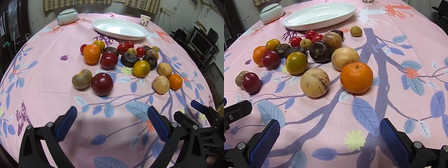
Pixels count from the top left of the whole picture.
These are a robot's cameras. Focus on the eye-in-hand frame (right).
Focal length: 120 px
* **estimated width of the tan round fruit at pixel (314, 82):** 0.040 meters
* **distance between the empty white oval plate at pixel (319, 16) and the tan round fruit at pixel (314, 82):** 0.346 meters
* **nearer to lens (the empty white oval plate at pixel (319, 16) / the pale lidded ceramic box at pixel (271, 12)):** the empty white oval plate
